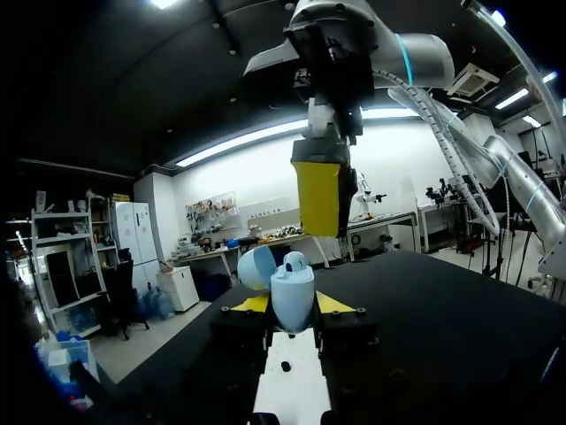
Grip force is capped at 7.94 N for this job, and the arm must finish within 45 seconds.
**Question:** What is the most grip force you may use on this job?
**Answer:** 7.94 N

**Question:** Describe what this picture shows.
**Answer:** A wide-angle view of a workshop or lab shows a dark tabletop, a large robot arm overhead, pale blue objects near the gripper, and shelves, cabinets and cluttered workbenches against a white wall.

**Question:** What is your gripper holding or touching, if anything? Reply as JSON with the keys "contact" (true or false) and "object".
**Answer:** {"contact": true, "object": "pale blue rounded object"}

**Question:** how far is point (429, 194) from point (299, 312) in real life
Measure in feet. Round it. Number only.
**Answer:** 11

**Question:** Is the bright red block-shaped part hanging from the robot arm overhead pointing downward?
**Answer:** The block-shaped part hanging down from the arm overhead is yellow, not red.

